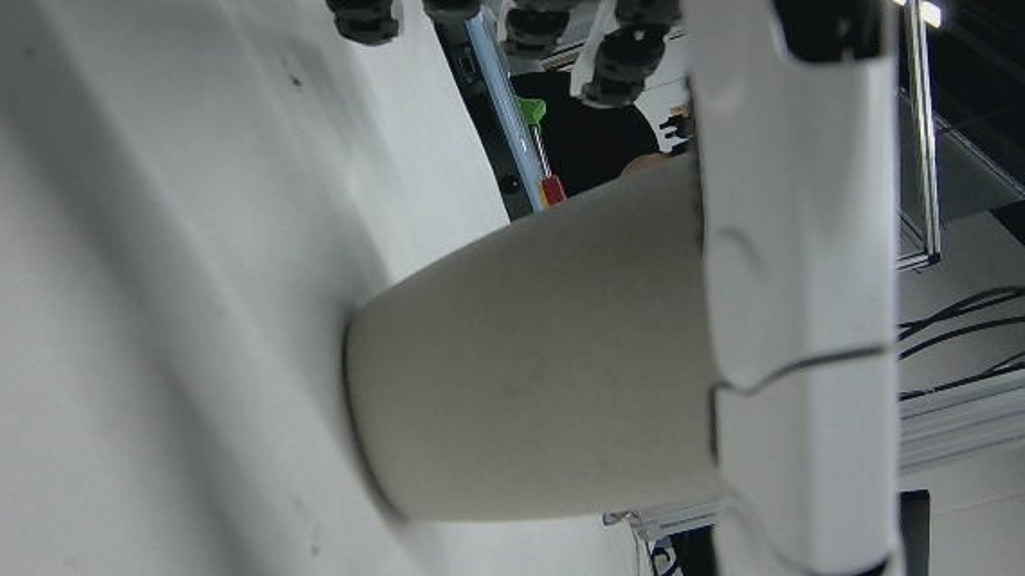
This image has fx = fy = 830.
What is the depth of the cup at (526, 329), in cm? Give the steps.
Real size ≈ 6.4 cm
Edge pixels: (515, 224), (546, 519)
Size in pixels = √((546 - 515)² + (519 - 224)²) = 297 px
Depth = focal length · real size / size in pixels = 830 · 6.4 / 297 = 17.9 cm
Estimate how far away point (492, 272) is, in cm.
17.8
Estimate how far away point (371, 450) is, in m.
0.185
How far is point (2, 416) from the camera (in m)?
0.090
